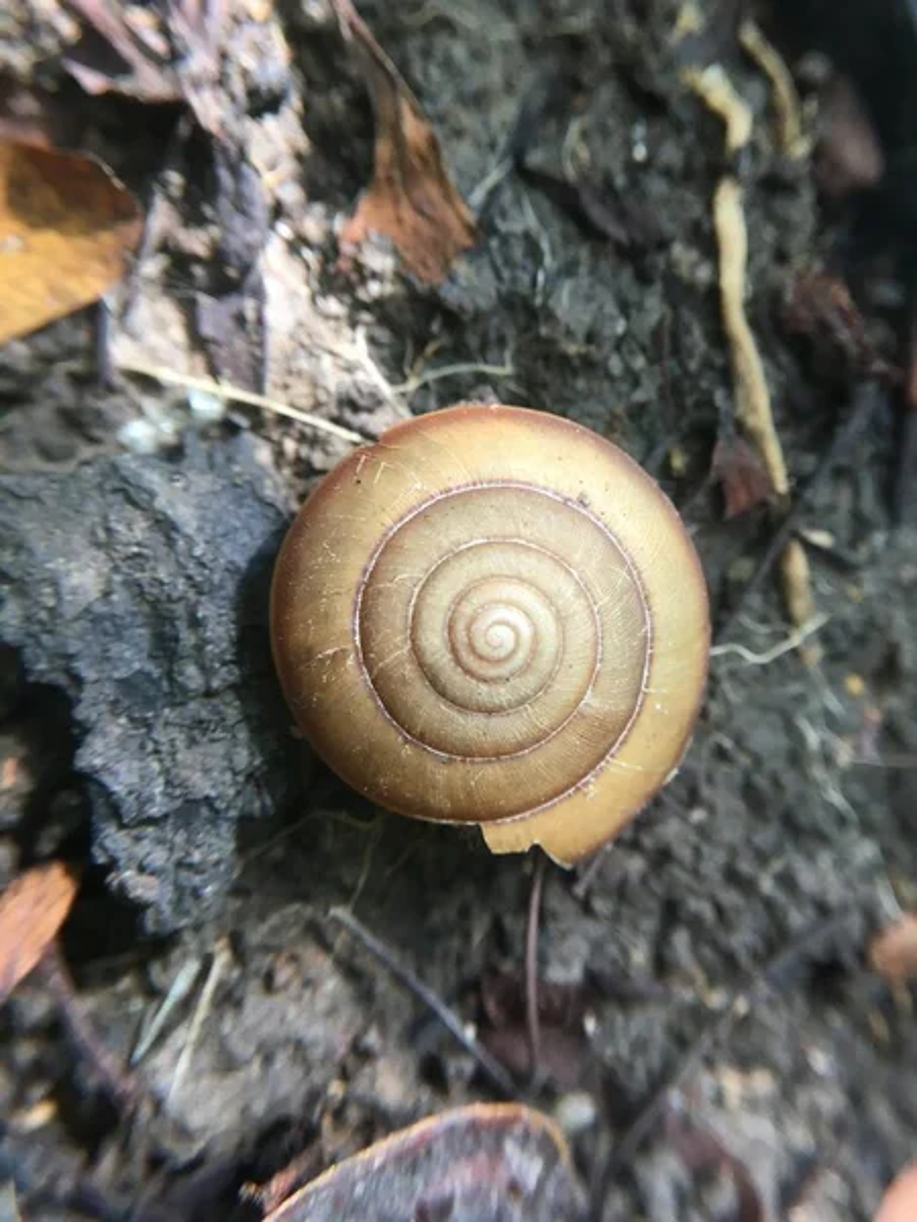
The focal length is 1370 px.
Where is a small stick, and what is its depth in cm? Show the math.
Location: (742, 335)
Endpoints: (722, 180), (779, 493)
Apparent size = sqrt((779 - 722)^2 + (493 - 180)^2) = 318 px
Physical size ≈ 1.6 cm
Distance from the camera = focal length * physical size / apparent size = 1370 * 1.6 / 318 = 6.9 cm
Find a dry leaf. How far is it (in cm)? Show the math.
Location: (453, 1174)
Endpoints: (265, 1218), (567, 1157)
Apparent size = sqrt((567 - 265)^2 + (1218 - 1157)^2) = 308 px
Physical size ≈ 1.3 cm
Distance from the camera = focal length * physical size / apparent size = 1370 * 1.3 / 308 = 5.8 cm
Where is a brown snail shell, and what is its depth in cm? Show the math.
Location: (496, 626)
Endpoints: (341, 463), (646, 797)
Apparent size = sqrt((646 - 341)^2 + (797 - 463)^2) = 452 px
Physical size ≈ 1.8 cm
Distance from the camera = focal length * physical size / apparent size = 1370 * 1.8 / 452 = 5.5 cm
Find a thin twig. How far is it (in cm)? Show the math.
Location: (718, 1031)
Endpoints: (600, 1202), (848, 909)
Apparent size = sqrt((848 - 600)^2 + (1202 - 909)^2) = 384 px
Physical size ≈ 1.8 cm
Distance from the camera = focal length * physical size / apparent size = 1370 * 1.8 / 384 = 6.4 cm
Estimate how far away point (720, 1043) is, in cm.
6.4
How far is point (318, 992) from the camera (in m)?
0.061
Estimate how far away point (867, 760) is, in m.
0.072
